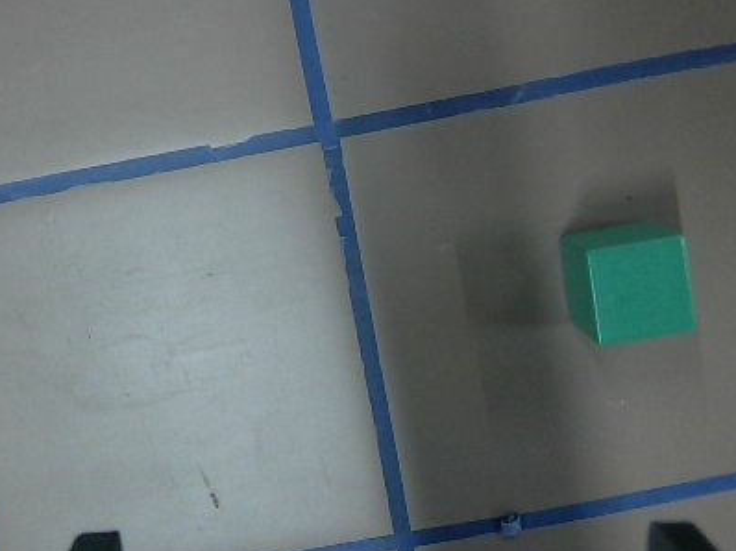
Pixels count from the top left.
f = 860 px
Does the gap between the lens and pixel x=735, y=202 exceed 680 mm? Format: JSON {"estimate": false}
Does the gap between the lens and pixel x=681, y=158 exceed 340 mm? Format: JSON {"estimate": true}
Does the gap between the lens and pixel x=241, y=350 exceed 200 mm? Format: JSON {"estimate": true}
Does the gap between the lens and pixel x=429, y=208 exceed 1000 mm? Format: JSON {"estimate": false}
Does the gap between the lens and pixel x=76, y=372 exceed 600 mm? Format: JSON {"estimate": false}
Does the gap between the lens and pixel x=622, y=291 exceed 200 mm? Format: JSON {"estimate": true}
